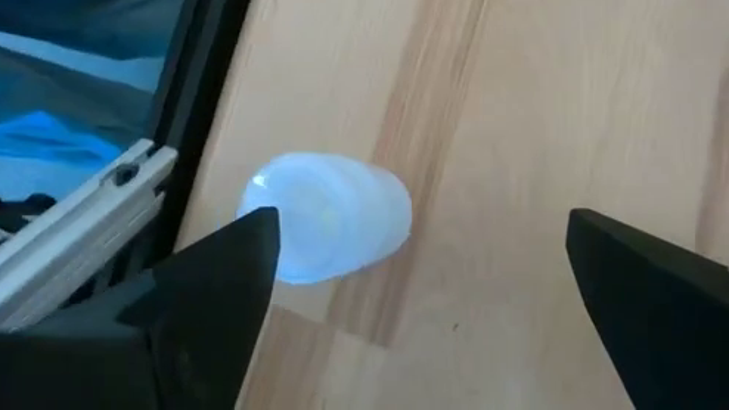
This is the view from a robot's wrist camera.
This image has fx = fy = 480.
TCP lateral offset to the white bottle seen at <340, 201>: 2 cm to the left.
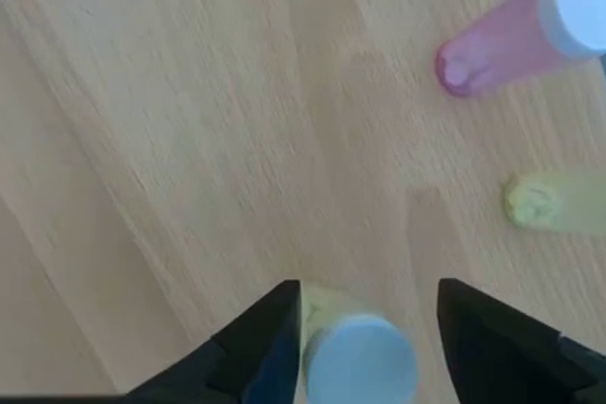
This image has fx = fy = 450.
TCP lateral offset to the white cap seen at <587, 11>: 5 cm to the right.
